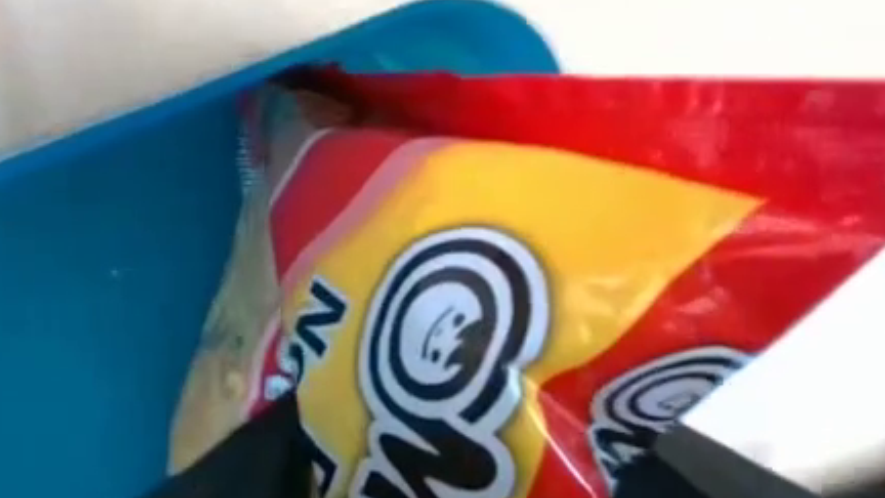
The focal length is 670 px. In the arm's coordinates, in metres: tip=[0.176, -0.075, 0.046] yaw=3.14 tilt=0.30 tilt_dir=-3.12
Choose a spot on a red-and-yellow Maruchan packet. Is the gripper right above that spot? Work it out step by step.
Red-and-yellow Maruchan packet: at (529, 257)
Spot straight below the gripper: (424, 426)
Error right in the image ≈ -0.003 m
Error up in the image ≈ 0.037 m
Image right, in the arm's axes = (cos(yaw), sin(yaw)) = (cos(3.14), sin(3.14)) = (-1.000, 0.002)
Image up, in the arm's axes = (-sin(yaw), cos(yaw)) = (-0.002, -1.000)
Move = error right × image right + error up × image up = -0.003 × (-1.000, 0.002) + 0.037 × (-0.002, -1.000) = (0.003, -0.037) m
Target = tip + move = (0.176, -0.075) + (0.003, -0.037) = (0.179, -0.112) m
Length of the move = √(0.003² + (-0.037)²) = 0.037 m
Lined up (within 0.02 m)? 0.037 ≥ 0.02, so no
